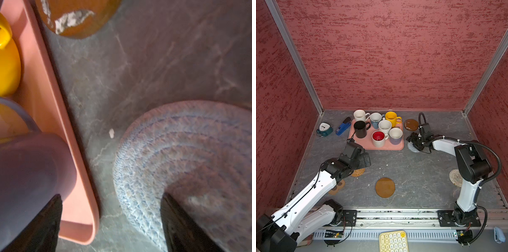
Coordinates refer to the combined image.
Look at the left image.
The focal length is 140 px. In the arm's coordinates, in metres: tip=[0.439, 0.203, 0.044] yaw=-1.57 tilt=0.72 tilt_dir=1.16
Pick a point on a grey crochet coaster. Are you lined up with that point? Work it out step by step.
Grey crochet coaster: pixel (216, 163)
Where the gripper would land if it went straight down: (126, 185)
Gap right in the image ≈ 0.054 m
Gap up in the image ≈ 0.031 m
Image right, in the arm's axes = (cos(yaw), sin(yaw)) = (cos(-1.57), sin(-1.57)) = (0.001, -1.000)
Image up, in the arm's axes = (-sin(yaw), cos(yaw)) = (1.000, 0.001)
Move = gap right × image right + gap up × image up = 0.054 × (0.001, -1.000) + 0.031 × (1.000, 0.001) = (0.031, -0.054) m
Target = tip + move = (0.439, 0.203) + (0.031, -0.054) = (0.470, 0.149) m
Distance to move = √(0.031² + (-0.054)²) = 0.062 m
Lined up (within 0.02 m)? 0.062 ≥ 0.02, so no
